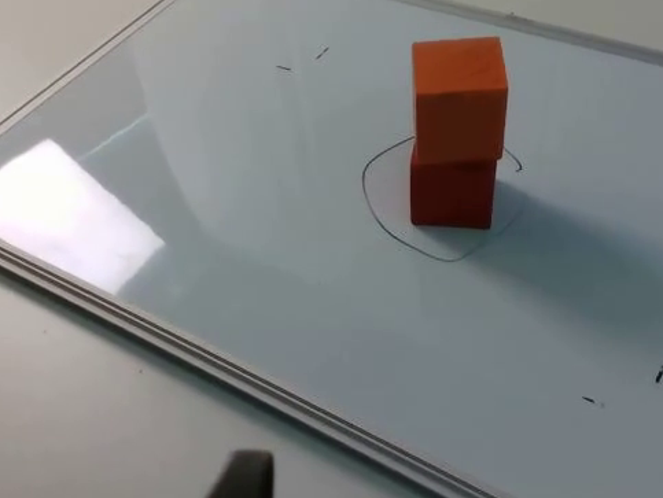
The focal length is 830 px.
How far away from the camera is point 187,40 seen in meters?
0.70

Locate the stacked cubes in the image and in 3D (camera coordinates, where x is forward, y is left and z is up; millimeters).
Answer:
(460, 135), at (476, -72, 64)

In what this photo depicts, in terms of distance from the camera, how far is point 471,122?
46.9cm

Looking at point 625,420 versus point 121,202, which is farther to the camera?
point 121,202

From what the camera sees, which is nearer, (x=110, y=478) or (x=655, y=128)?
(x=110, y=478)

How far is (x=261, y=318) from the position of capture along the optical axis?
49.0 centimetres

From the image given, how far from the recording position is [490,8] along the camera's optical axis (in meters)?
0.71

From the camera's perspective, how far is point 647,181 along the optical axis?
544 millimetres

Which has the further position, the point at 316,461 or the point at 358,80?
the point at 358,80

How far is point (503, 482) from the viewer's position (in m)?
0.41

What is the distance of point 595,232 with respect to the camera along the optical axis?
51.7 centimetres

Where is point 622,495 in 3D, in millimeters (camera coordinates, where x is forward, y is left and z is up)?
(399, -137, -117)

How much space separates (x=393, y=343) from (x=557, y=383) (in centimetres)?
9.0

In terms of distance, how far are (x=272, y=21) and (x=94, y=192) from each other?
0.23m

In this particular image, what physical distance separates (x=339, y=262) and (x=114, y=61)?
0.996 feet

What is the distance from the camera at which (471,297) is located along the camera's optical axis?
0.49m

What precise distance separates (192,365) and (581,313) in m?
0.22

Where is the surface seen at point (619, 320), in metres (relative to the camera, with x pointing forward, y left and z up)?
(0.469, -0.159, -0.040)
